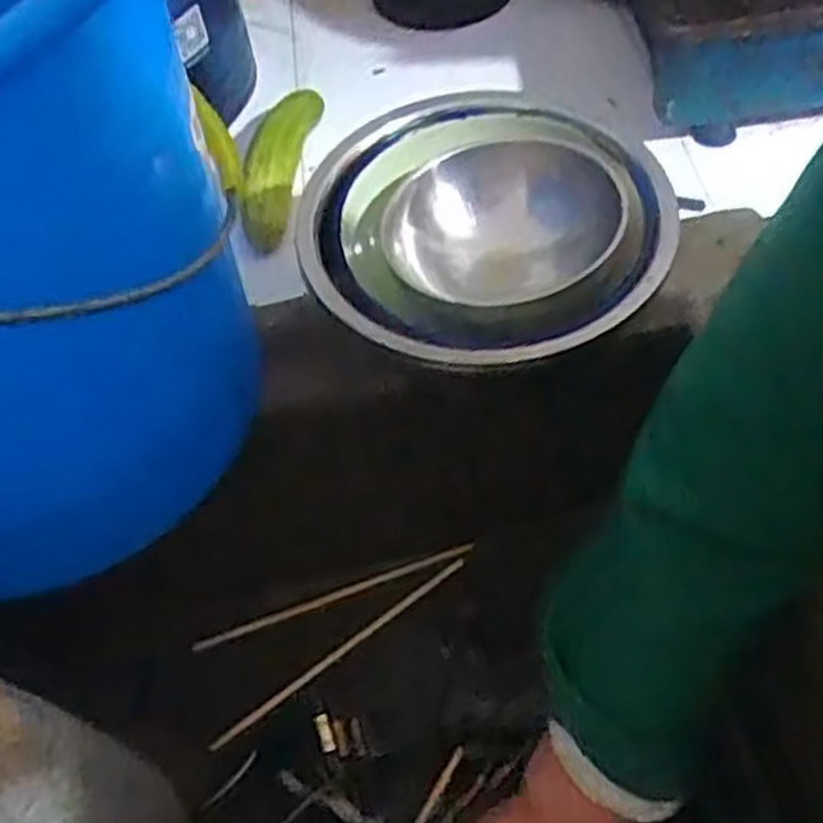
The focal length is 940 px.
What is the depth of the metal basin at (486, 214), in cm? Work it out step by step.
Edges: (294, 231), (681, 231)
Real span ≈ 22.0 cm
Apparent span = 681 - 294 = 387 px
Depth = focal length × real span / apparent span = 940 × 22.0 / 387 = 53.4 cm
